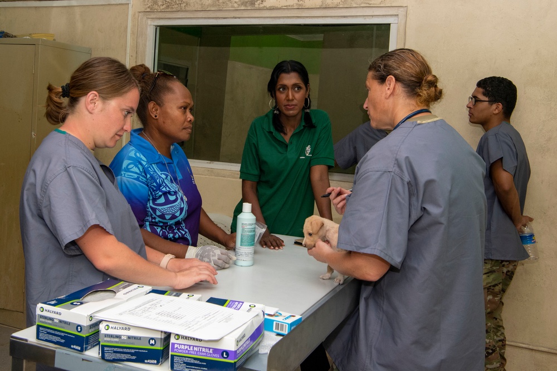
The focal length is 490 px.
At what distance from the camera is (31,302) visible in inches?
60.2

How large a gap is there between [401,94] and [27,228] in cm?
129

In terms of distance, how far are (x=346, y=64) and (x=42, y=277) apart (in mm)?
2906

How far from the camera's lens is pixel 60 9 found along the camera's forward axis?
176 inches

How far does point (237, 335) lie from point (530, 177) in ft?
9.73

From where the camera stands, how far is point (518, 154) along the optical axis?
311 centimetres

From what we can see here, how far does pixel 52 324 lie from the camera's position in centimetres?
119

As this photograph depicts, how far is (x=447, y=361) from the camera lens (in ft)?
5.36

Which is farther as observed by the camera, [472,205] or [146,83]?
[146,83]

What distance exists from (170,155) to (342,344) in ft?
3.65

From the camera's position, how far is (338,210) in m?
2.09

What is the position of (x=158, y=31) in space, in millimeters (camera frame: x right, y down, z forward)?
(-1067, -1371, 4391)

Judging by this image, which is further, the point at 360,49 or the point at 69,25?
the point at 69,25

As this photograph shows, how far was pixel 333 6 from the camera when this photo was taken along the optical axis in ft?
12.3

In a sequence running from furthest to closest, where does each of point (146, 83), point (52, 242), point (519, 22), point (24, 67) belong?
1. point (24, 67)
2. point (519, 22)
3. point (146, 83)
4. point (52, 242)

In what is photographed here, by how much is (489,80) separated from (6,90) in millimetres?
3668

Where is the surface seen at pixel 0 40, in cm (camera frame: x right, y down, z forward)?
(-224, -117, 399)

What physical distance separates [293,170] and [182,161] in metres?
0.75

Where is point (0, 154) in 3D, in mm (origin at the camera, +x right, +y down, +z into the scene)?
(-2285, -252, 4059)

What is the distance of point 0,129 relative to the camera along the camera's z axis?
13.2 ft

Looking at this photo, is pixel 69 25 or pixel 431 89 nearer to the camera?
pixel 431 89

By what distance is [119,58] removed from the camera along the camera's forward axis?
4375mm

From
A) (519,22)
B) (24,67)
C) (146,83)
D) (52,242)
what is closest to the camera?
(52,242)
